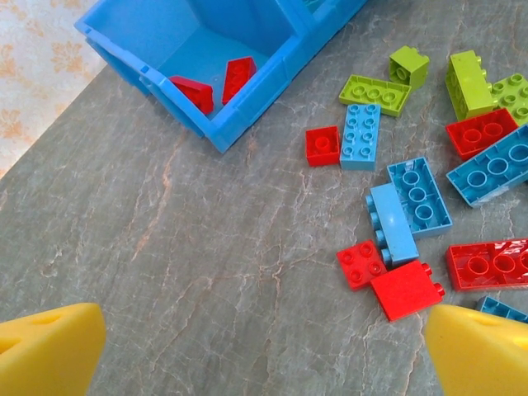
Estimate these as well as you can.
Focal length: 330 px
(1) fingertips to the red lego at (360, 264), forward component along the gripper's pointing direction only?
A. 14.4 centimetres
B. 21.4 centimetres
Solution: A
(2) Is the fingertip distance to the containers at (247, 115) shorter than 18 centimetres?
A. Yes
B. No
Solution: B
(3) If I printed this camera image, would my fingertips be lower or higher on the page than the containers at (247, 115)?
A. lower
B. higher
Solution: A
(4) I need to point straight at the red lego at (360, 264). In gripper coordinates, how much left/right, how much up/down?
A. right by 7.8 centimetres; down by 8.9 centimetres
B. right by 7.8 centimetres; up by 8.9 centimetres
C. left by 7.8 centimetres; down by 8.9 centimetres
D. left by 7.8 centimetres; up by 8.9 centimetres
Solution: A
